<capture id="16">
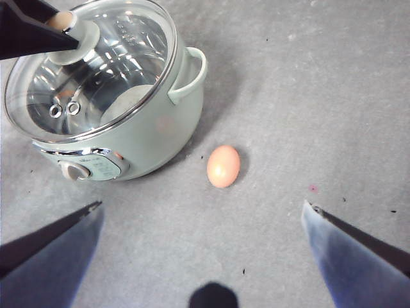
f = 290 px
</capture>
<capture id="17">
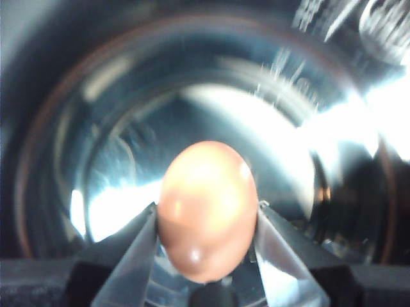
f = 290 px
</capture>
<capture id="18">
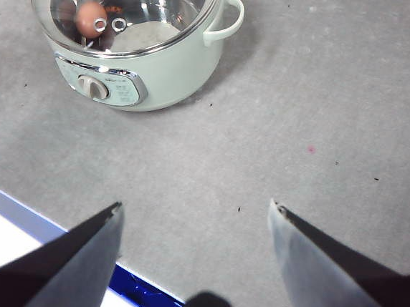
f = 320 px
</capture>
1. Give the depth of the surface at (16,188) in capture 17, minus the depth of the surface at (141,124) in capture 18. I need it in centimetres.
-30.4 centimetres
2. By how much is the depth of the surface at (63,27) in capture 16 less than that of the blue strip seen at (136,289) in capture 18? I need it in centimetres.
6.7 centimetres
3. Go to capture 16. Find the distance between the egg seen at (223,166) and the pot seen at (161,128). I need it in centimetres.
9.2 centimetres
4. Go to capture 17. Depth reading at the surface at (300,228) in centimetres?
18.8 centimetres
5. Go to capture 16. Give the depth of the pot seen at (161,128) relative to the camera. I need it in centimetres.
35.5 centimetres
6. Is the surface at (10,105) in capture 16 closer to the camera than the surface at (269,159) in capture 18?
yes
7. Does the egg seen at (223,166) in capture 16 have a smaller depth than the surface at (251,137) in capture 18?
yes
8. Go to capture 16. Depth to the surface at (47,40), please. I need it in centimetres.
30.7 centimetres
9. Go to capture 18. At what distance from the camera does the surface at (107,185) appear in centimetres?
44.0 centimetres
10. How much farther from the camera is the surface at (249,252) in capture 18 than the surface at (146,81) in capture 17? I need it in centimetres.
20.0 centimetres
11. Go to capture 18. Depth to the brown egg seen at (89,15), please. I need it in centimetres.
45.0 centimetres
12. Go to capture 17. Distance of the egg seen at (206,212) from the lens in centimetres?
10.5 centimetres
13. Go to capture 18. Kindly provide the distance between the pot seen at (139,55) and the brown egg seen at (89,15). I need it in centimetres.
14.6 centimetres
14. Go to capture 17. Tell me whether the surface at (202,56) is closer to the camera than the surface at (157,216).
no
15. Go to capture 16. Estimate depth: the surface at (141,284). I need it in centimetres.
36.3 centimetres
